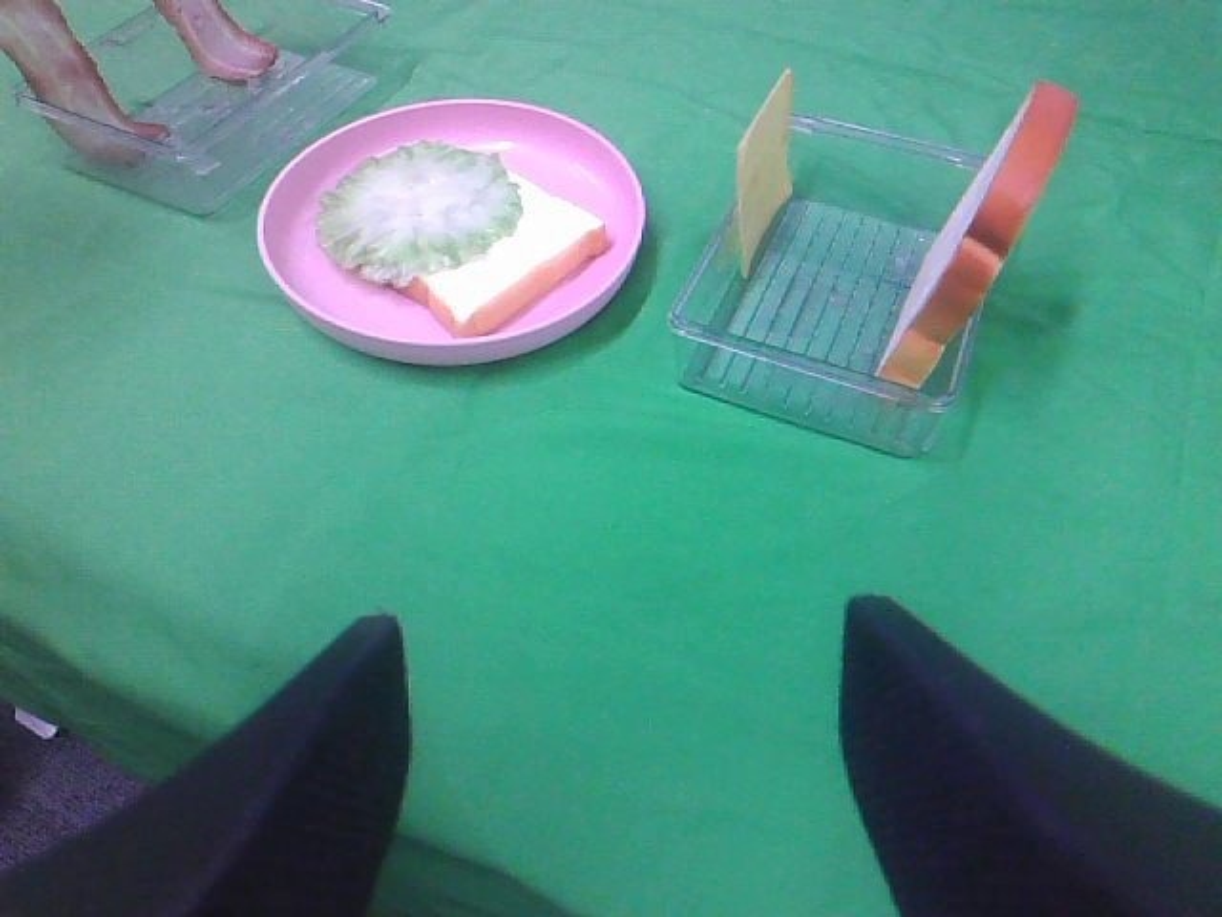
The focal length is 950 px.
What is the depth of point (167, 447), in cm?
44.9
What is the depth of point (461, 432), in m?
0.454
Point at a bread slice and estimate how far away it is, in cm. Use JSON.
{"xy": [472, 297], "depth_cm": 48.0}
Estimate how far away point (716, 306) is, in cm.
50.5
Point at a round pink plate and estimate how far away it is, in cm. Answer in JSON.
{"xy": [548, 148], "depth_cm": 58.0}
